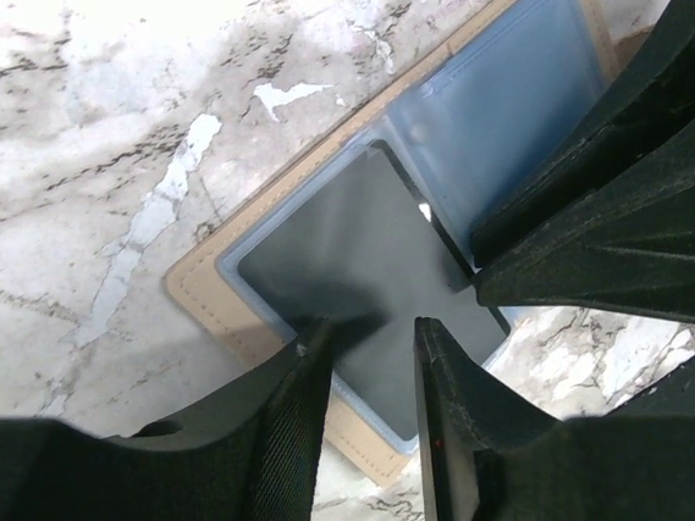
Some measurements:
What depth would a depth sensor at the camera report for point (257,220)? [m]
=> It's roughly 0.143 metres from the lens.
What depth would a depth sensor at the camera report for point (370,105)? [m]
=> It's roughly 0.148 metres from the lens.
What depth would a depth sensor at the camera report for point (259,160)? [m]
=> It's roughly 0.139 metres from the lens.
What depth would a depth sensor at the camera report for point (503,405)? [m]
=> It's roughly 0.082 metres from the lens.
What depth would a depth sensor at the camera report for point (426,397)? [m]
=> It's roughly 0.115 metres from the lens.
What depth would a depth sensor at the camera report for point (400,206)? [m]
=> It's roughly 0.157 metres from the lens.
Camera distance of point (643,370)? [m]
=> 0.253 metres or so.
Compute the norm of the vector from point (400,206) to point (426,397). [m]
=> About 0.062 metres, straight-line.
